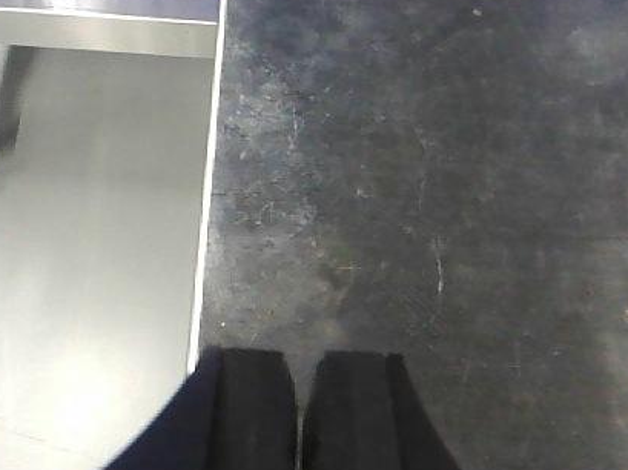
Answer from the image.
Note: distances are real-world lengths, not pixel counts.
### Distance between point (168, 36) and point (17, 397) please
54.0cm

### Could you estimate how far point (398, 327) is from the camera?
21.5cm

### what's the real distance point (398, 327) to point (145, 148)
100.3cm

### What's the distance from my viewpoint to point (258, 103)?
24.2cm

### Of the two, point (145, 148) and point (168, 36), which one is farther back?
point (145, 148)

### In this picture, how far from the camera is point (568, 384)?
21.1cm

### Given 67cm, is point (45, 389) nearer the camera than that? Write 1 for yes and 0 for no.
0

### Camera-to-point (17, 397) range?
99.8cm

